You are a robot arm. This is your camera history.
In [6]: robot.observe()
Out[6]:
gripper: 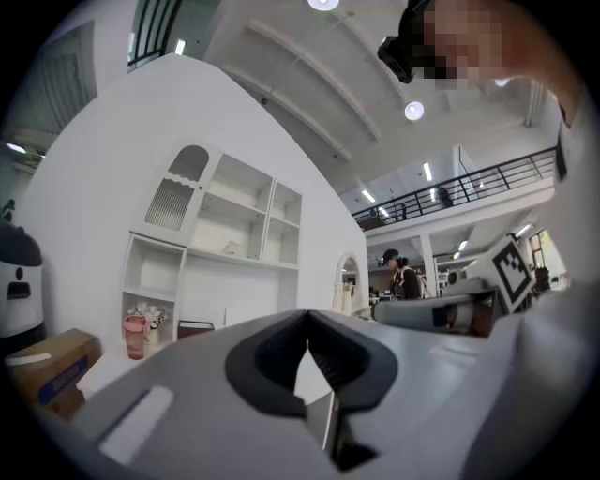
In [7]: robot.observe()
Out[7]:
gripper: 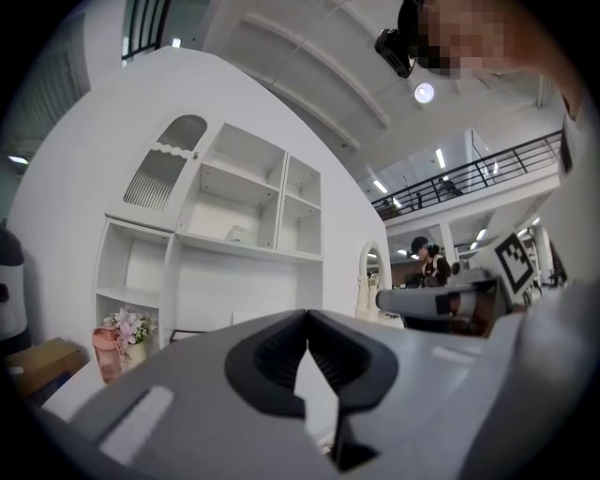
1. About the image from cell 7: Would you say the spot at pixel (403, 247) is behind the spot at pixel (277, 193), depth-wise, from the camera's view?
Yes
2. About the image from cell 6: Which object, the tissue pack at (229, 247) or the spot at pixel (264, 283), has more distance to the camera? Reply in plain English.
The spot at pixel (264, 283).
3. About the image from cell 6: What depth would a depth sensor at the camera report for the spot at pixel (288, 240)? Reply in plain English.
Around 3.7 feet.
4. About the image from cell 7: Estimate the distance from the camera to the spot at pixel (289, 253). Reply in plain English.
I'd say 2.2 feet.
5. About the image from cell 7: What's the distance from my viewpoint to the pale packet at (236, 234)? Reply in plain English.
Maybe 1.9 feet.
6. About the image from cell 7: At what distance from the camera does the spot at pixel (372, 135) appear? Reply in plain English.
I'd say 12.8 feet.
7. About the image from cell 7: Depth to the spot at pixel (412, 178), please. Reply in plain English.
Roughly 14.9 feet.
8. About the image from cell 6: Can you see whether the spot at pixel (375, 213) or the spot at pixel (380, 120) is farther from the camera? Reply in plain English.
The spot at pixel (375, 213) is the more distant one.
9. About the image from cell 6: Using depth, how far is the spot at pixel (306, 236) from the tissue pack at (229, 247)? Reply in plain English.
~2.7 feet
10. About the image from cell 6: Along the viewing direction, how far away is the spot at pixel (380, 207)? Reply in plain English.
15.5 feet.
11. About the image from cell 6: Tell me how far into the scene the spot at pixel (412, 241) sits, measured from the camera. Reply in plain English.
Somewhere near 12.4 feet.
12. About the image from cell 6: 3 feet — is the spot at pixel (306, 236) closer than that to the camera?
No
